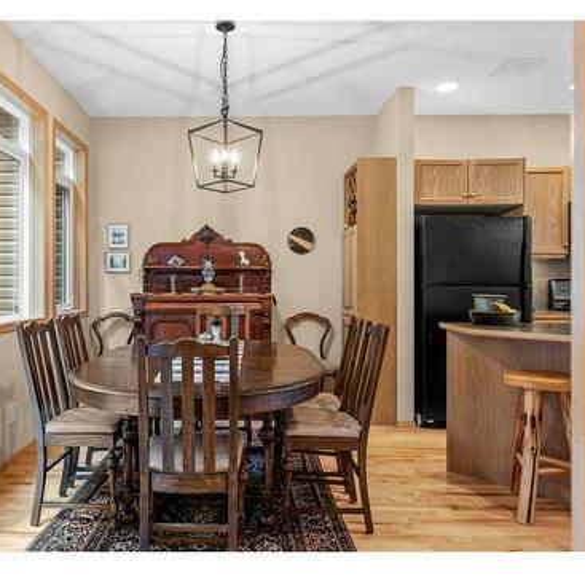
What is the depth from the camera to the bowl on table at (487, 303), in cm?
343.7
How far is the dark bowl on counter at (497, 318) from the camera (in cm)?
331.8
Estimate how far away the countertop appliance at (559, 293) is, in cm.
524.2
